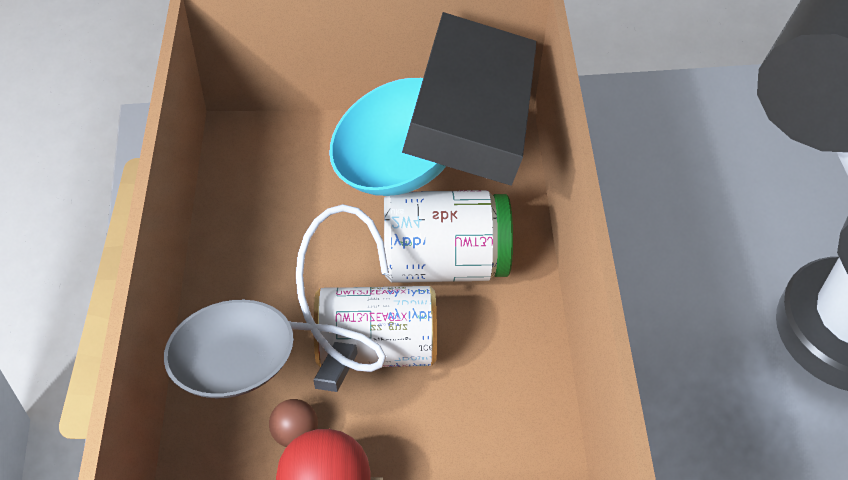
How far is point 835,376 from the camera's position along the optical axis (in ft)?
3.050

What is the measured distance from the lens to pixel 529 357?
3.132 ft

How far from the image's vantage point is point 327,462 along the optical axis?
793 mm

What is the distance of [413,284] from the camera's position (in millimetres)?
1005

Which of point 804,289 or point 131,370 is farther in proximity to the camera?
point 804,289

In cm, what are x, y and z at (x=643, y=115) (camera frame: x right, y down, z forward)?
(25.5, -14.5, 116.6)

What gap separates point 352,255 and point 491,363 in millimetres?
187

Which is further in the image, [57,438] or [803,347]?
[57,438]

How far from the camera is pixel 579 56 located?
7.588 ft

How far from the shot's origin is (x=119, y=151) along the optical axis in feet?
3.653

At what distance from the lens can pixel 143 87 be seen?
221.9 centimetres

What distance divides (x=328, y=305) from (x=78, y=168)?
134.2cm

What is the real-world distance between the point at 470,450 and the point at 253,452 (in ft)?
0.632

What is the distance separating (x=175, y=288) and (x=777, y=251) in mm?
614

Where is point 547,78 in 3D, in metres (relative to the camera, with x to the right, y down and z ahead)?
(0.132, -0.172, 1.068)

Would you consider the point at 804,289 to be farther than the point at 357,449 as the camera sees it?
Yes

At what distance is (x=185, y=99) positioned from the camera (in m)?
1.030
